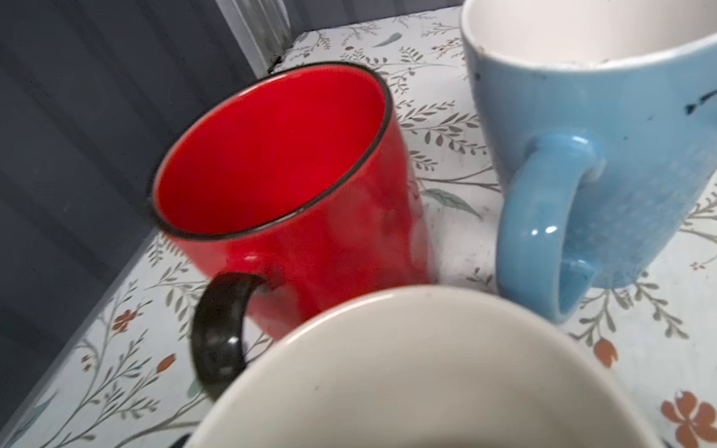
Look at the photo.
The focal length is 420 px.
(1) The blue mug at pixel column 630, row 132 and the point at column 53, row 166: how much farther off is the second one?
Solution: 22.8cm.
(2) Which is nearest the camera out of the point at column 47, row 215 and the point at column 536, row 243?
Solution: The point at column 536, row 243.
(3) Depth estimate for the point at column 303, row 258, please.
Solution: 13.0cm.
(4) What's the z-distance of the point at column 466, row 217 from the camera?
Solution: 21.2cm.
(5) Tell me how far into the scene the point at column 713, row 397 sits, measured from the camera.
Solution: 12.5cm.
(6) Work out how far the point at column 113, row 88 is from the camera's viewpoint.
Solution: 36.2cm.
